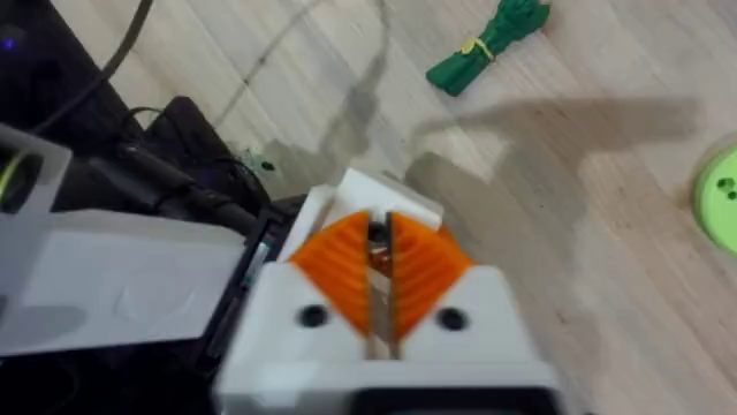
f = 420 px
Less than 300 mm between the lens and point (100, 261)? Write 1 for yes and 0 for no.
1
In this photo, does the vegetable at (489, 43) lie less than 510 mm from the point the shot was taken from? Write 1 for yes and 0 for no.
1
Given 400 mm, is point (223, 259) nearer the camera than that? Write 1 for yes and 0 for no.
1
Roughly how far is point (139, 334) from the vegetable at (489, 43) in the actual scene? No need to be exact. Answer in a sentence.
Going straight from point (139, 334) to the vegetable at (489, 43) covers 292 mm.
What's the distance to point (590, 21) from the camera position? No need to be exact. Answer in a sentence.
The distance from the camera to point (590, 21) comes out to 313 mm.
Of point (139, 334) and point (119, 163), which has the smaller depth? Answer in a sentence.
Point (139, 334) and point (119, 163) differ in depth, and the closer of them is point (139, 334).
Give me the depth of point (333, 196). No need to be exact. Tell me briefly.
The distance between the lens and point (333, 196) is 205 mm.
